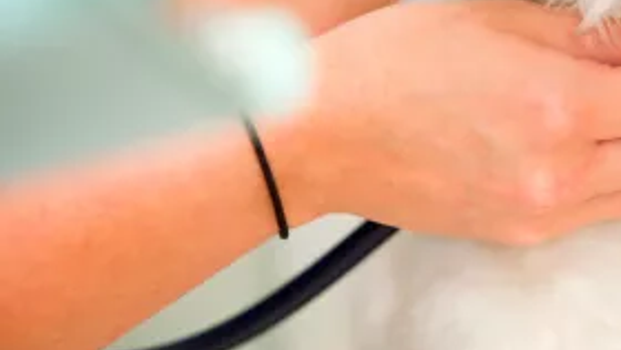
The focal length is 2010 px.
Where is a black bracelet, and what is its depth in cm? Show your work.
Location: (269, 180)
Edges: (247, 118), (287, 238)
Span in the image = √((287 − 247)² + (238 − 118)²) = 126 px
Real span ≈ 4.2 cm
Distance from the camera = focal length × real span / span in the image = 2010 × 4.2 / 126 = 67.0 cm
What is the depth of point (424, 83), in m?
0.660
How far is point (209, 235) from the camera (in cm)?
66.3
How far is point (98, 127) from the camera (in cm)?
70.0
